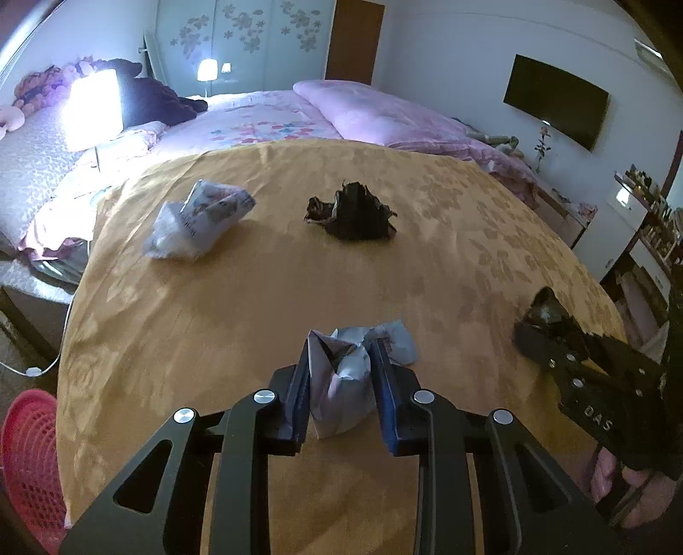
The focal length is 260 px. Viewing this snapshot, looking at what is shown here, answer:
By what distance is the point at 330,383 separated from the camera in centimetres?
9.5

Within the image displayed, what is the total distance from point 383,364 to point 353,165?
0.931 ft

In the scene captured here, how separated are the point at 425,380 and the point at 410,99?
12.138ft

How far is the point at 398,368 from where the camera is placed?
94 millimetres

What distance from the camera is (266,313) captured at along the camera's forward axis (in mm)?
151

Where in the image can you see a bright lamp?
[94,106]

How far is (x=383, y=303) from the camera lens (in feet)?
0.558

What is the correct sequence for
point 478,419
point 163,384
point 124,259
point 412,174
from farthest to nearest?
1. point 412,174
2. point 124,259
3. point 163,384
4. point 478,419

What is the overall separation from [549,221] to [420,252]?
1651mm

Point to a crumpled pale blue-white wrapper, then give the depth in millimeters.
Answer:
(345, 376), 92 millimeters

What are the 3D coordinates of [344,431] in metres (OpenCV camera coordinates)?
(0.002, 0.068, 0.109)

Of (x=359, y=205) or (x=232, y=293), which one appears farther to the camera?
(x=359, y=205)

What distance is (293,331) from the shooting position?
0.478ft

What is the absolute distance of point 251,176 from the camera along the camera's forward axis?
0.858 ft

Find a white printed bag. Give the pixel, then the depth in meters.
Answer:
(200, 222), 0.152 meters

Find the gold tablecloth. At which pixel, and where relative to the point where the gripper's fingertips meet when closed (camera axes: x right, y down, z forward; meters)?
(255, 299), offset (-0.052, -0.026, 0.026)

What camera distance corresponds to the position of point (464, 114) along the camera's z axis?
6.801ft

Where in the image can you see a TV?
(555, 100)

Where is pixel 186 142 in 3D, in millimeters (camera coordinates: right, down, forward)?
(-559, -513, 730)

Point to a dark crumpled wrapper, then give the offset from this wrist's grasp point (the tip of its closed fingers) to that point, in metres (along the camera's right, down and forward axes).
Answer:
(354,211), offset (0.010, -0.089, 0.061)

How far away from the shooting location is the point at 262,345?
0.137 meters

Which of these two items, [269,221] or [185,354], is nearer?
[185,354]

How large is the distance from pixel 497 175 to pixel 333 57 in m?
3.171
